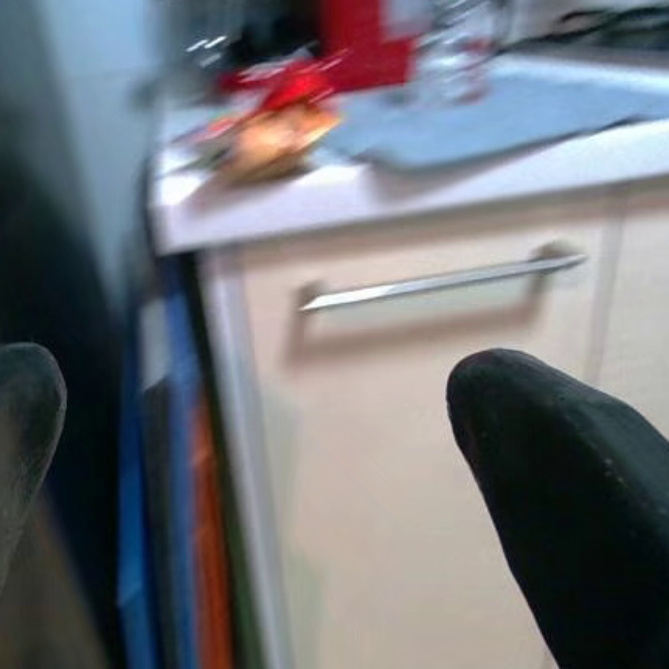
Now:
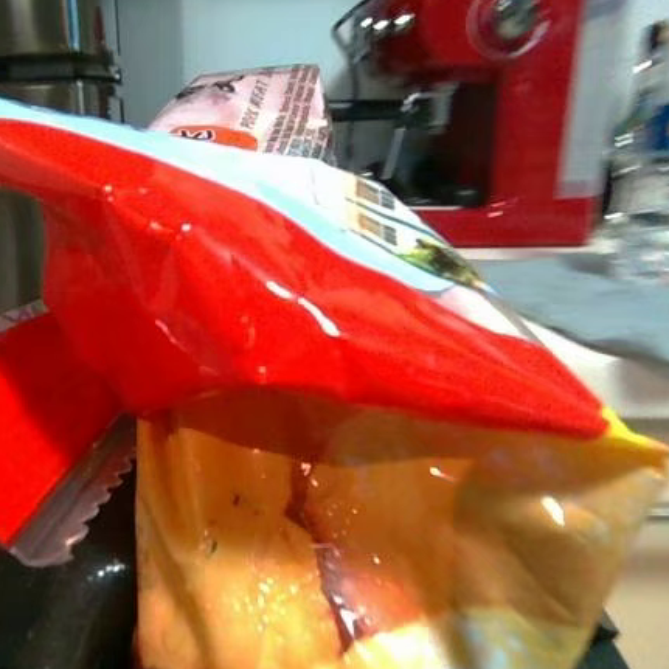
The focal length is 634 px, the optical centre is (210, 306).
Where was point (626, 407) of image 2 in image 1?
[378, 208]
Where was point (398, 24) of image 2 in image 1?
out of view
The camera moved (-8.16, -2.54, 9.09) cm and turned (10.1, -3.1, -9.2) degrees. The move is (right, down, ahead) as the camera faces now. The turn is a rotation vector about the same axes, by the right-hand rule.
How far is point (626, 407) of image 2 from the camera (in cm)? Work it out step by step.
In image 1: (378, 208)
Lens distortion: small
Corrected for the turn = (378, 208) rotated by (-10.1, 3.1, 9.2) degrees = (418, 350)
Shift in x = 418 − 626 = -208 px
Pixels from centre = 418 − 210 = 208 px
Depth = (focal length × move right − pixels from centre × move ahead) ÷ shift = (634 × (-8.16) − 208 × 9.09) ÷ (-208) = (-5173.44 − 1890.72) ÷ (-208) = -7064.16 ÷ (-208) = 34.0 cm
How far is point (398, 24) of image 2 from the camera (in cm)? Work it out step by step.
In image 1: out of view, so can't triangulate
Depth by eye ≈ 63.8 cm
